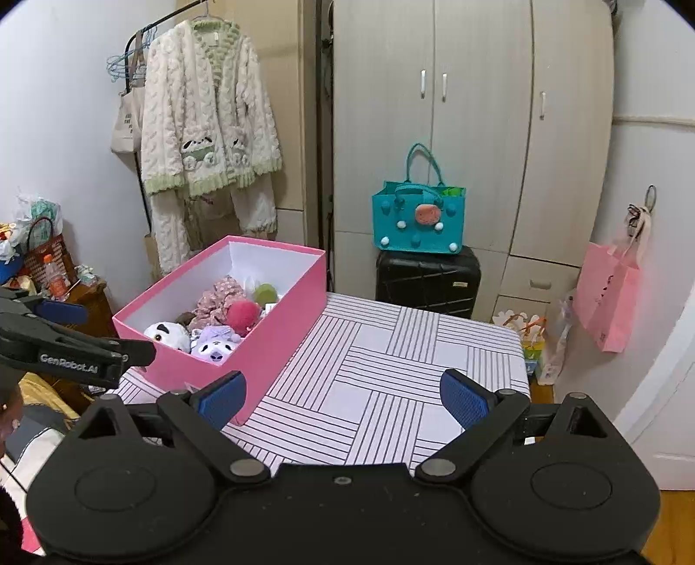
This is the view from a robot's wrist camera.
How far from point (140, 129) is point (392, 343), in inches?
50.6 in.
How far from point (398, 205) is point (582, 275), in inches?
27.7 in.
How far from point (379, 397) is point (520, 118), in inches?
41.1 in.
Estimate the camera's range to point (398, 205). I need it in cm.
98.1 cm.
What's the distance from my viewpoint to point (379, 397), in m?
0.415 m.
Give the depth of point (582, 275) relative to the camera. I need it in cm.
90.8 cm.
